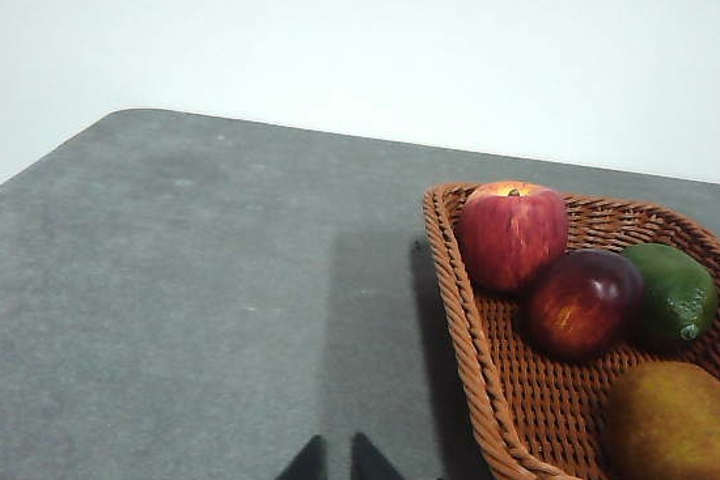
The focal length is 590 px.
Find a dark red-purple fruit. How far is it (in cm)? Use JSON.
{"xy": [584, 300], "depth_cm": 31.9}
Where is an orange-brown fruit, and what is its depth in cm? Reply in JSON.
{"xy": [676, 430], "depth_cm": 25.0}
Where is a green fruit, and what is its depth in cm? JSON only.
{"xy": [673, 292], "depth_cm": 33.9}
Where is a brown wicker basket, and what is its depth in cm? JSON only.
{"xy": [502, 415], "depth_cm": 22.4}
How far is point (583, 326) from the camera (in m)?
0.321
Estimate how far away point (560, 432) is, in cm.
29.5
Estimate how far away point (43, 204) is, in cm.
45.6
